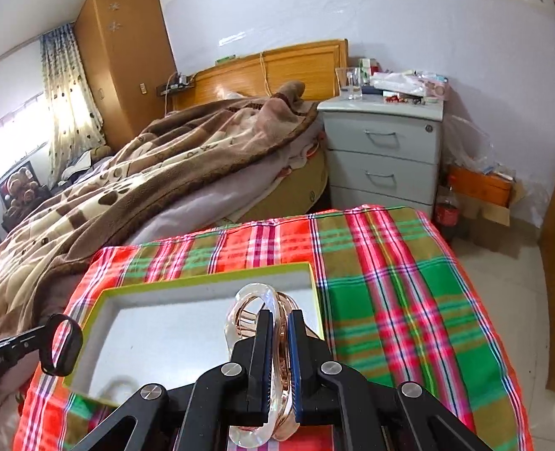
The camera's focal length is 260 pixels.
> hey which is further back, the plaid cloth at (397, 290) or the grey nightstand at (383, 152)
Answer in a sentence.
Of the pair the plaid cloth at (397, 290) and the grey nightstand at (383, 152), the one farther out is the grey nightstand.
> Does the camera see the surface at (140, 64) from a shorter distance than the surface at (75, 304)? Return a boolean.
false
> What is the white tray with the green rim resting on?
The plaid tablecloth
> Let me check the distance from the grey nightstand at (383, 152) to the plaid cloth at (397, 290). Answer in meters. Answer in a sentence.
In the real scene, the grey nightstand at (383, 152) and the plaid cloth at (397, 290) are separated by 0.626 m, point to point.
> Estimate depth: the surface at (307, 135). Answer in meters. Answer in a sentence.
The camera sees the surface at (307, 135) at a depth of 0.864 m.
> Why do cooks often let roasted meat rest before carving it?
Resting helps the meat hold on to its juices when it is cut.
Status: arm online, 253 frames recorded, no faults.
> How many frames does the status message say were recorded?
The status message says 253 frames were recorded.
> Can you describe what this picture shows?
A black gripper is in front of a table with a plaid cloth and a green-rimmed white tray, with a bed and a grey drawer cabinet behind it.
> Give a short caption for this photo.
Robot gripper at a bedroom table
